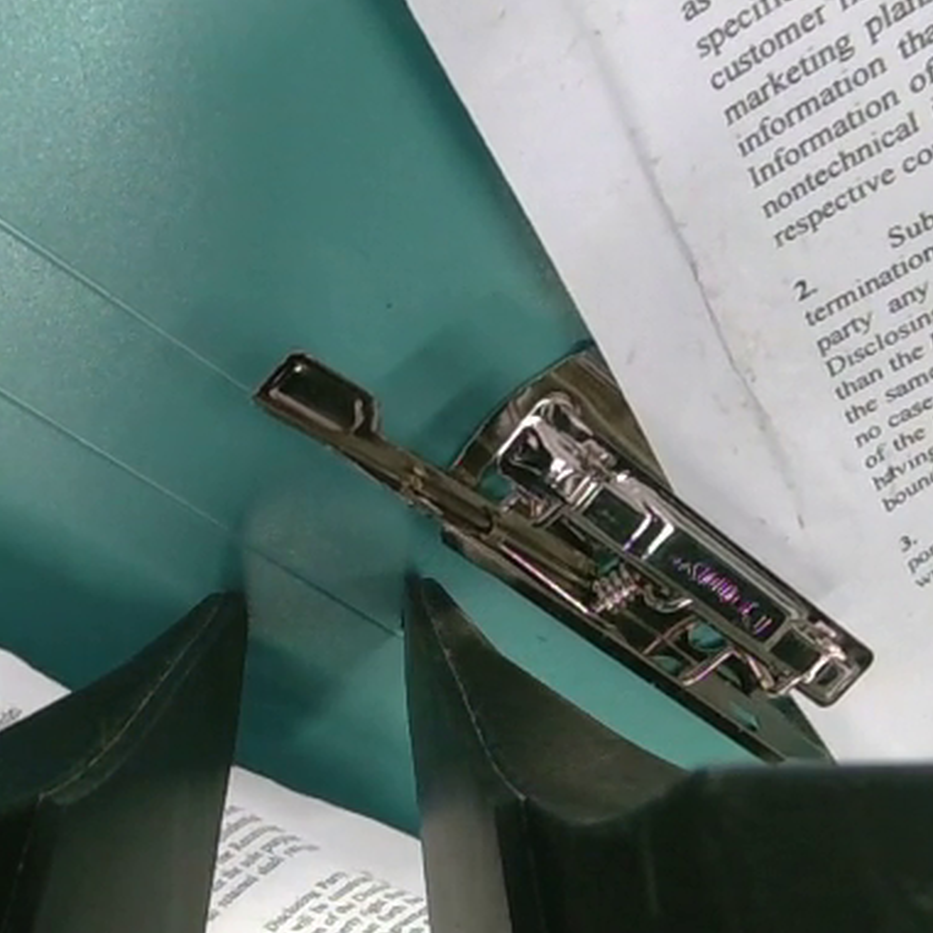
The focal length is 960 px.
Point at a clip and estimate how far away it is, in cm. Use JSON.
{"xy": [559, 500], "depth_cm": 13.5}
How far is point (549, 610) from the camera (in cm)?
14.0
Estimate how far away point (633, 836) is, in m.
0.04
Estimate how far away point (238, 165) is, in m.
0.12
